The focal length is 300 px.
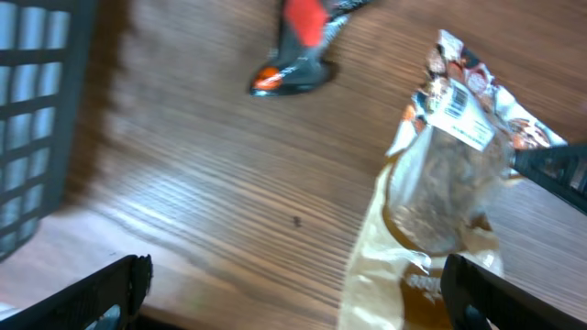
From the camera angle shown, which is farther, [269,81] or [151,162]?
[151,162]

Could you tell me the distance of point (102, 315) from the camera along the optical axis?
77 millimetres

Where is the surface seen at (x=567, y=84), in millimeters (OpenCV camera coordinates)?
(230, -68, 248)

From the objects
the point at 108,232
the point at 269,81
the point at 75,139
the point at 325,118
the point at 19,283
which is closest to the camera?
the point at 269,81

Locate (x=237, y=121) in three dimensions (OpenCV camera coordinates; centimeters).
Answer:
(-5.3, -4.1, 27.6)

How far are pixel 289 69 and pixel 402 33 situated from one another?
0.326ft

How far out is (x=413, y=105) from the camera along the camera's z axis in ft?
0.855

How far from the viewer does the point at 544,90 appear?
25.0cm

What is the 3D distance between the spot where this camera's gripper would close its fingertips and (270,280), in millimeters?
256

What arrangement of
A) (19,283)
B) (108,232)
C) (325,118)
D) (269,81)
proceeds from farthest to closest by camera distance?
(19,283), (108,232), (325,118), (269,81)

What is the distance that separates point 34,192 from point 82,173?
0.049 meters

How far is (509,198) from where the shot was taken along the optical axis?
283 mm

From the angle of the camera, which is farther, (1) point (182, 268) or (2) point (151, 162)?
(1) point (182, 268)

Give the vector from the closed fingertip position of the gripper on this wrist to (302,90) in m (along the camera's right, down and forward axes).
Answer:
(0.008, -0.097, 0.156)

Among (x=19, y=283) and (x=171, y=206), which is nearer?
(x=171, y=206)

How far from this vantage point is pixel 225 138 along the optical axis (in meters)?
0.282

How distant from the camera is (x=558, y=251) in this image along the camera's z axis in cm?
29.8

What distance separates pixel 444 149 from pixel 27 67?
32.1cm

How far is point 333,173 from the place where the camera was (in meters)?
0.287

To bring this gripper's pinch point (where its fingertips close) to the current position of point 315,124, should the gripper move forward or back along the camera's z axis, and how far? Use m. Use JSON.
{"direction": "forward", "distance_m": 0.177}

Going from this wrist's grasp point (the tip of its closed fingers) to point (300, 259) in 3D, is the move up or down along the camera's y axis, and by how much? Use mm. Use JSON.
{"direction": "down", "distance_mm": 68}

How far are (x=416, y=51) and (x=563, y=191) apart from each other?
0.160m

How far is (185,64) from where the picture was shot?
0.862 feet

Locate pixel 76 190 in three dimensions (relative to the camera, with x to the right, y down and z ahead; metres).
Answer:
(-0.229, 0.026, 0.310)

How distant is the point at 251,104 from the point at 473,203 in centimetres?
22.5

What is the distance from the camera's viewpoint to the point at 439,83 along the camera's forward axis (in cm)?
25.1

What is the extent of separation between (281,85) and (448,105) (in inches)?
5.57
